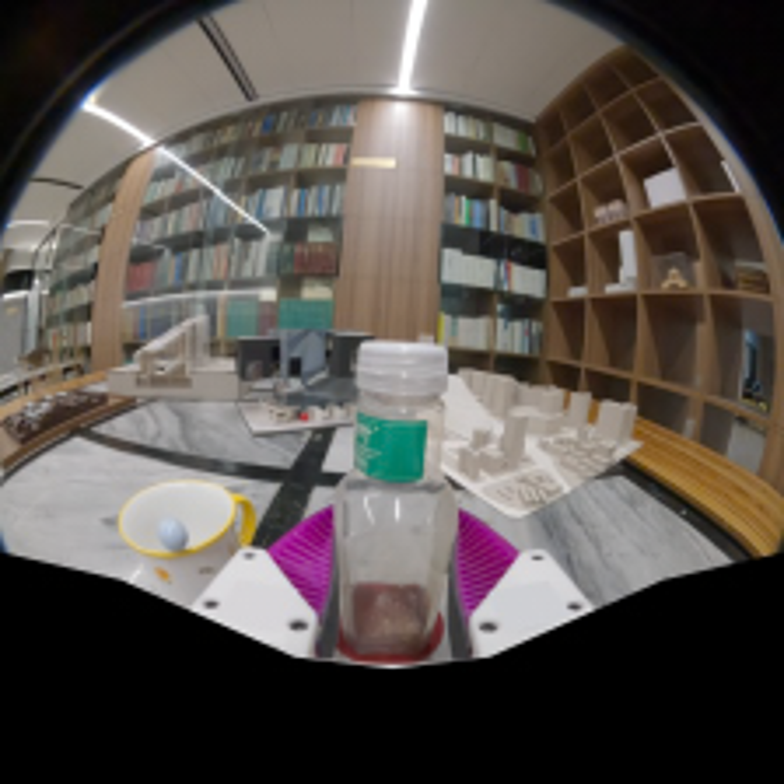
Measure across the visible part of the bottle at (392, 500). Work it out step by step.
Physical size ≈ 5.2 cm
Edges: (337, 500), (453, 500)
Size in the image = 453 − 337 = 116 px
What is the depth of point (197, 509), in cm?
19.8
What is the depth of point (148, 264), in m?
1.970
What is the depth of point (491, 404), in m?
0.893
